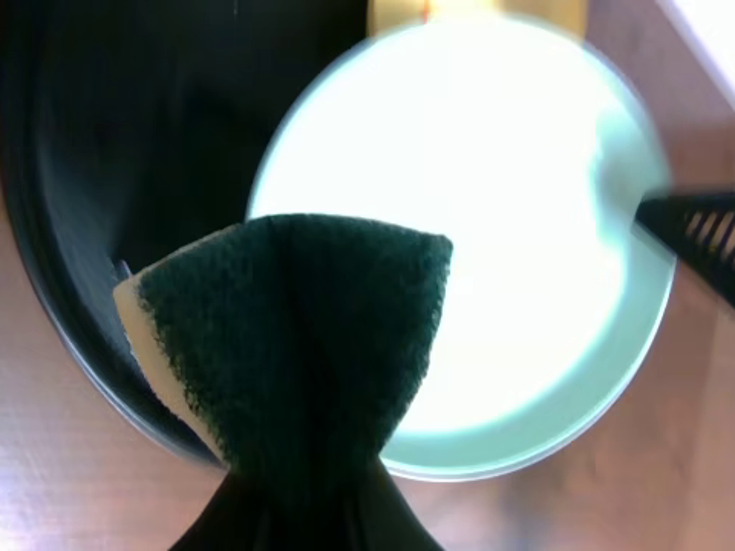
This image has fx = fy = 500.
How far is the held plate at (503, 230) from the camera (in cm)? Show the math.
Actual size ≈ 19.1 cm
Edge pixels: (376, 38), (591, 425)
Size in pixels = √((591 - 376)² + (425 - 38)²) = 443 px
Distance from the camera = focal length · actual size / size in pixels = 500 · 19.1 / 443 = 21.6 cm
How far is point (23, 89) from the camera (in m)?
0.188
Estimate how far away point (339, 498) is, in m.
0.069
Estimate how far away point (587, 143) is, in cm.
20.9
